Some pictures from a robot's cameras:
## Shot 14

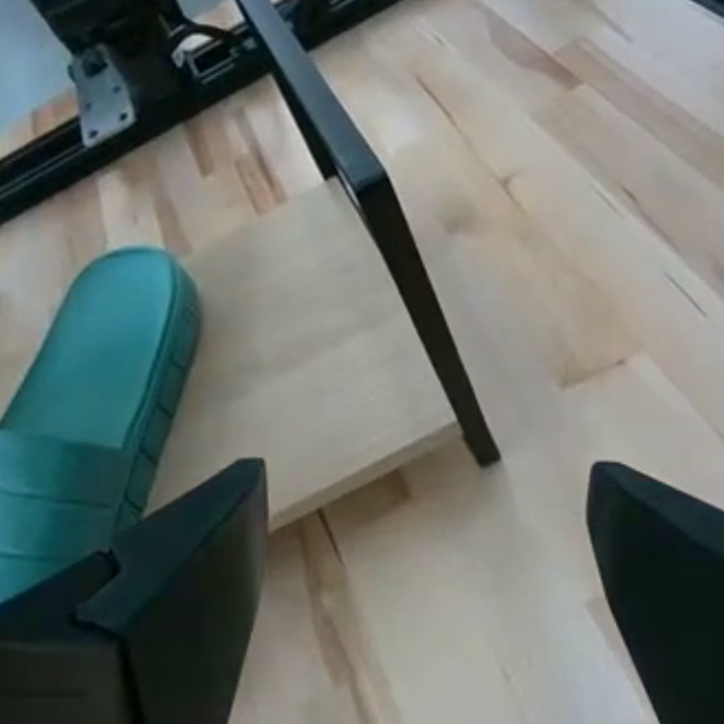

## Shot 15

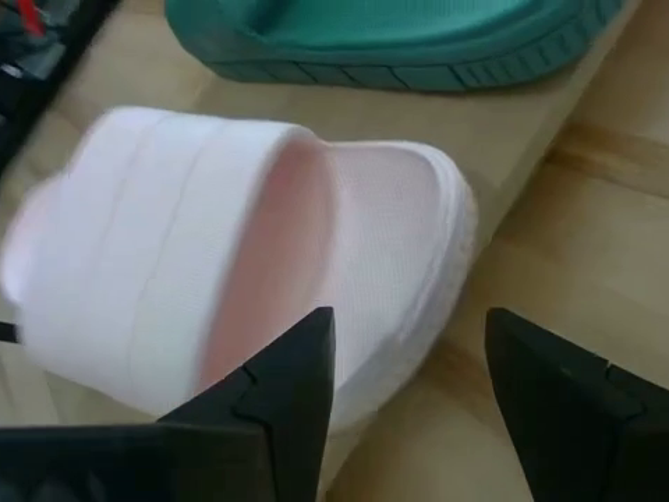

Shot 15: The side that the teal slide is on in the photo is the right.
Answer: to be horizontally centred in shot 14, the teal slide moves right.
